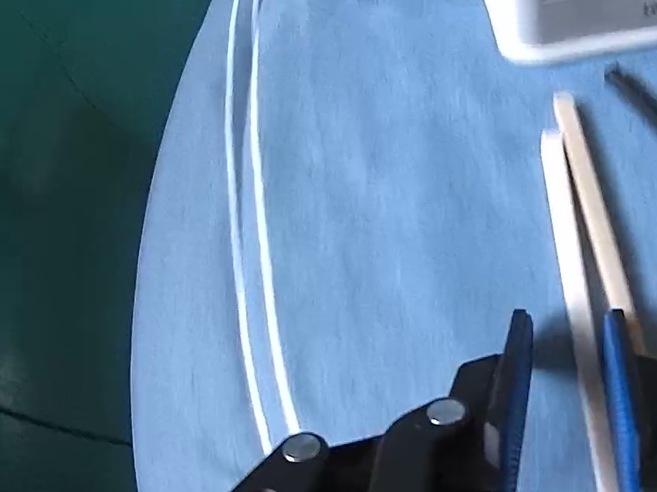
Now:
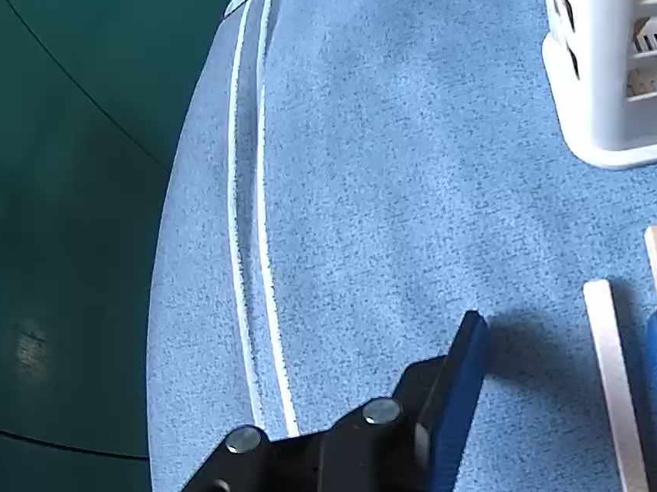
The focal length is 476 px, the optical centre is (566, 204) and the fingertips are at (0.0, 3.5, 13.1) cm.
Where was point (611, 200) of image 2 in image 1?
[535, 84]
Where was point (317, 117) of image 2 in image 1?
[304, 48]
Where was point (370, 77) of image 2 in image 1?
[348, 13]
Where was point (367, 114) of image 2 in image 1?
[345, 39]
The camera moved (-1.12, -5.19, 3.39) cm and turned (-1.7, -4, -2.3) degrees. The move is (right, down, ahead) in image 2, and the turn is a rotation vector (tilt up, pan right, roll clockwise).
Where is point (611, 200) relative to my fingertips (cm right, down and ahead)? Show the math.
Same point in image 1: (535, 84)
Lens distortion: small
Corrected for the turn = (535, 84) rotated by (1.7, 4, 2.3) degrees = (573, 69)
Parallax in y = 69 - 200 = -131 px
Pixels from centre = 69 - 204 = -135 px
Depth = (focal length * move down - pixels from centre * move ahead) / parallax = (476 * (-5.19) - (-135) * 3.39) / (-131) = (-2470.44 - (-457.65)) / (-131) = -2012.79 / (-131) = 15.4 cm
Right of the camera = (x - centre x) * depth / focal length = (611 - 566) * 15.4 / 476 = 1.5 cm
Down from the camera = (y - centre y) * depth / focal length = (200 - 204) * 15.4 / 476 = -0.1 cm
Offset = (right, down, depth) - fingertips = (1.5, -0.1, 15.4) - (0.0, 3.5, 13.1) = (1.5, -3.6, 2.3) cm
Is that point where the fingertips would close? no
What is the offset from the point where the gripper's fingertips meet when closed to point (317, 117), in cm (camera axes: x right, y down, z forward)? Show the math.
Same point in image 1: (304, 48)
Lens distortion: too large to triangulate
Depth ≈ 16.2 cm
Right of the camera ≈ -9.5 cm
Down from the camera ≈ -3.3 cm
Offset = (right, down, depth) - fingertips = (-9.5, -3.3, 16.2) - (0.0, 3.5, 13.1) = (-9.5, -6.8, 3.1) cm
Is that point where the fingertips would close? no
